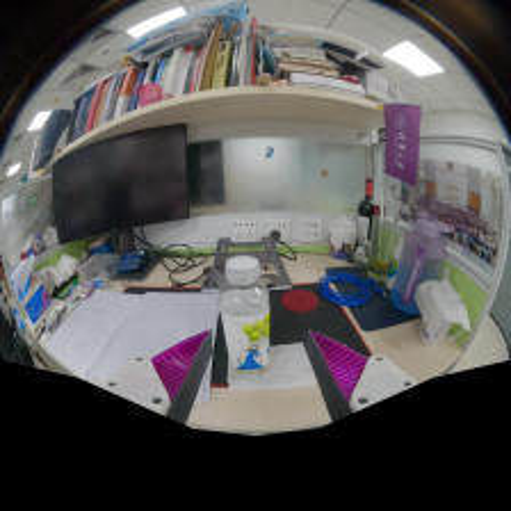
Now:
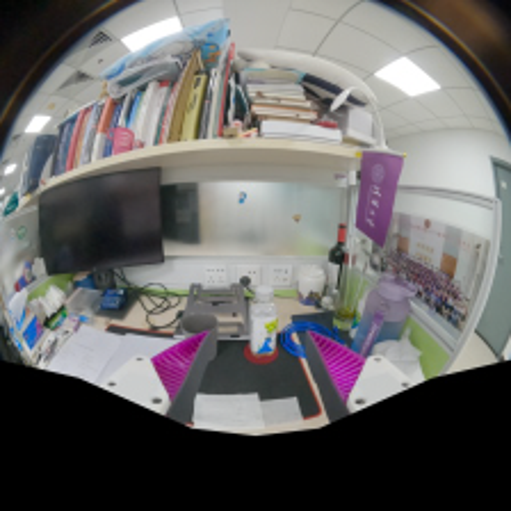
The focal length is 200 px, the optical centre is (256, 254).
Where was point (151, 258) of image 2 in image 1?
[176, 214]
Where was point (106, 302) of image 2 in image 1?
[124, 265]
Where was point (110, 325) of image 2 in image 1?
[128, 286]
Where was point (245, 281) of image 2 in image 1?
[275, 235]
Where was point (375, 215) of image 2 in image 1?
[403, 158]
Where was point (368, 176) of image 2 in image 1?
[392, 125]
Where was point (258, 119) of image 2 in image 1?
[286, 74]
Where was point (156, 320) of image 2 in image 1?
[180, 278]
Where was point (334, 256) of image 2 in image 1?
[363, 210]
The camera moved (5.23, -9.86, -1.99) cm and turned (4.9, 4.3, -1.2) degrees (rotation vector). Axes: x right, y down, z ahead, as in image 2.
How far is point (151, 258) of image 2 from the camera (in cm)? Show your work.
Same point in image 1: (176, 214)
Lens distortion: too large to triangulate
Estimated depth ≈ 60.7 cm
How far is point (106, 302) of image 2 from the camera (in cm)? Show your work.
Same point in image 1: (124, 265)
Lens distortion: too large to triangulate
Estimated depth ≈ 54.4 cm
